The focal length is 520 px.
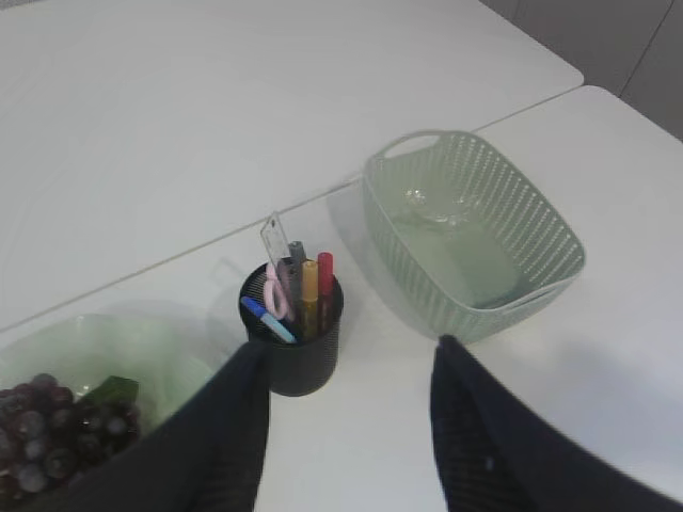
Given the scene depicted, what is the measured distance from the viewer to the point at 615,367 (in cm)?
51.2

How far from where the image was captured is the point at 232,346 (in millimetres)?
506

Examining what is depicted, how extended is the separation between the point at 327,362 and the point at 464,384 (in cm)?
36.9

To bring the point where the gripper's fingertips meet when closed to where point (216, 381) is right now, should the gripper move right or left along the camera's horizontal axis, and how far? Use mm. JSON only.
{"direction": "left", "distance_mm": 26}

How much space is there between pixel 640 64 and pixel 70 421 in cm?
135.5

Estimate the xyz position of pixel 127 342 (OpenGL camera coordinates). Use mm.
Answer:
(-188, -91, -464)

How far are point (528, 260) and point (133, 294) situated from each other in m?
0.411

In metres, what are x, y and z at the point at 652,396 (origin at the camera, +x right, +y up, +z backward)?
(0.290, -0.147, -0.495)

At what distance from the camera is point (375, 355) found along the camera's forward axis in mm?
507

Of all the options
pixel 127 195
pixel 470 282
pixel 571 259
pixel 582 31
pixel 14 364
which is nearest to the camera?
pixel 14 364

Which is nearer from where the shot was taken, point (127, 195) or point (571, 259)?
point (571, 259)

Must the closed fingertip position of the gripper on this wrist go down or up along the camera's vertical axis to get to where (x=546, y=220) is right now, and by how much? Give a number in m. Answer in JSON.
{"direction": "up", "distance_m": 0.050}

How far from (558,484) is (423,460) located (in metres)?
0.417

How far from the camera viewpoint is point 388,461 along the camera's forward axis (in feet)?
1.470

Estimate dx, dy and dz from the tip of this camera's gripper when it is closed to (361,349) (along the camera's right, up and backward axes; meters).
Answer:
(0.016, -0.076, -0.391)

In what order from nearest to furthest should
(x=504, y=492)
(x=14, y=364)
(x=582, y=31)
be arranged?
(x=504, y=492) < (x=14, y=364) < (x=582, y=31)

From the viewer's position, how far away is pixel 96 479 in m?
0.069

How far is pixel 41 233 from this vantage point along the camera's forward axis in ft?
1.890

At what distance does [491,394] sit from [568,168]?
660 millimetres

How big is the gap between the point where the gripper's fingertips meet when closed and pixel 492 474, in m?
0.047

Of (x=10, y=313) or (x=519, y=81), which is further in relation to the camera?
(x=519, y=81)

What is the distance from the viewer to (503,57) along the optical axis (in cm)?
82.9

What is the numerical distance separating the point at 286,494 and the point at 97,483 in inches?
15.84

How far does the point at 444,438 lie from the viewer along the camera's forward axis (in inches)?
4.18

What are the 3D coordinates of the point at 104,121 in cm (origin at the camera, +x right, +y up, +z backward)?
(-31.1, 15.4, -69.1)

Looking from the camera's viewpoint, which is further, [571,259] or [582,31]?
[582,31]

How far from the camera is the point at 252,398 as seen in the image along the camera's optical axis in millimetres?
99
